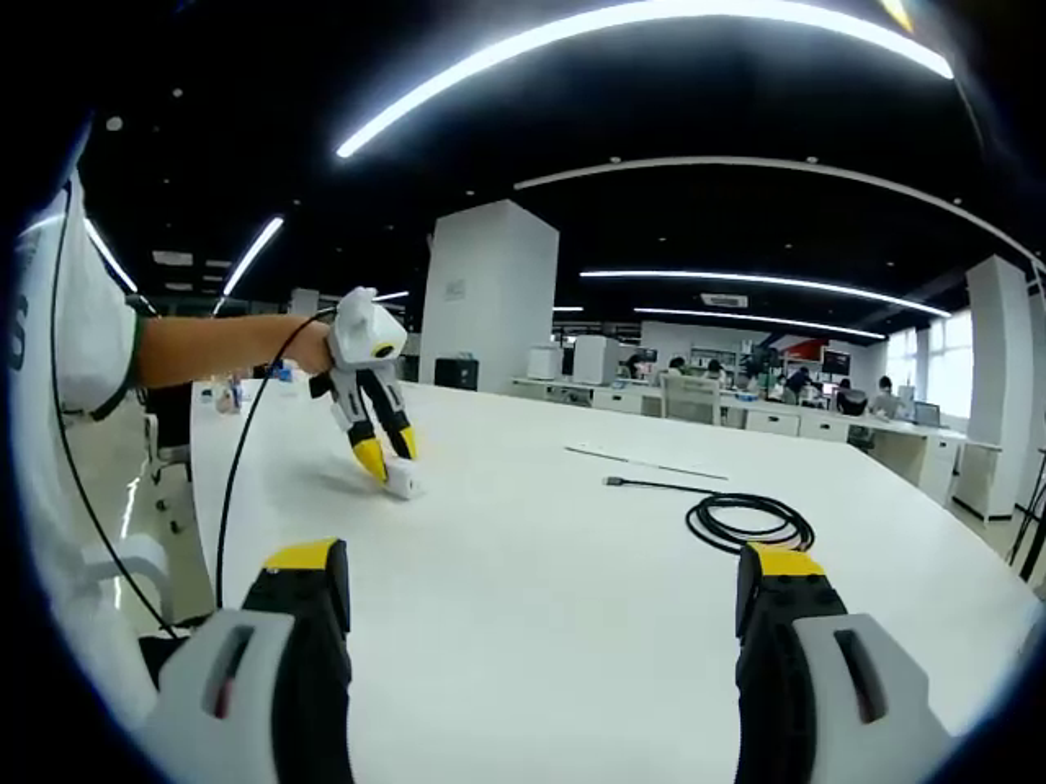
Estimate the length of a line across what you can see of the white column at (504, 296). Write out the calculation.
True span ≈ 146.7 cm
Opposite edges: (426, 287), (553, 303)
Apparent span = √((553 - 426)² + (303 - 287)²) = 128 px
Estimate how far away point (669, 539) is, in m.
0.297
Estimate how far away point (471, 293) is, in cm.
333.8
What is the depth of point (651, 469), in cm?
53.4
